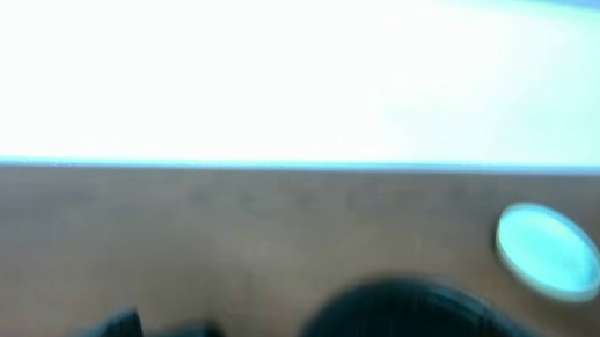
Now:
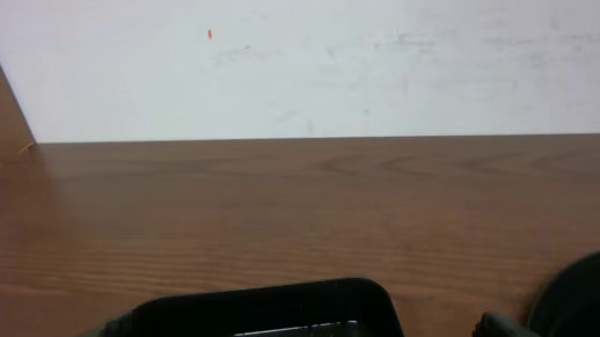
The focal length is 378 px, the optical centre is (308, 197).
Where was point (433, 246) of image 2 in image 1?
[263, 279]
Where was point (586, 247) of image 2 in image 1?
[354, 276]
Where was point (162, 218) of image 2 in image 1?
[54, 260]
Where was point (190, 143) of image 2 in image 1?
[67, 165]
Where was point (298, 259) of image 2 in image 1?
[169, 297]
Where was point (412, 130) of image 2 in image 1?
[265, 160]
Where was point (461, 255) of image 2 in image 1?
[279, 286]
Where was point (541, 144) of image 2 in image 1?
[355, 177]
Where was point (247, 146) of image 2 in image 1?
[123, 172]
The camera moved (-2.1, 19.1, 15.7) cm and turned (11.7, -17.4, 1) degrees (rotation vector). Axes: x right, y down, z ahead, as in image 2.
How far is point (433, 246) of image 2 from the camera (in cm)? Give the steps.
In image 1: (263, 279)
Lens distortion: small
Corrected for the turn = (263, 279) rotated by (-11.7, 17.4, -1) degrees = (382, 367)
Disparity in y = 367 - 246 = 121 px
Pixels from centre = 367 - 197 = 170 px
Depth = (focal length * move down - pixels from centre * move ahead) / disparity = (378 * 19.1 - 170 * 15.7) / 121 = (7219.8 - 2669) / 121 = 4550.8 / 121 = 37.6 cm
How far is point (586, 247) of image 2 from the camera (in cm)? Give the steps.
In image 1: (354, 276)
Lens distortion: small
Corrected for the turn = (354, 276) rotated by (-11.7, 17.4, -1) degrees = (490, 372)
Disparity in y = 372 - 247 = 125 px
Pixels from centre = 372 - 197 = 175 px
Depth = (focal length * move down - pixels from centre * move ahead) / disparity = (378 * 19.1 - 175 * 15.7) / 125 = (7219.8 - 2747.5) / 125 = 4472.3 / 125 = 35.8 cm
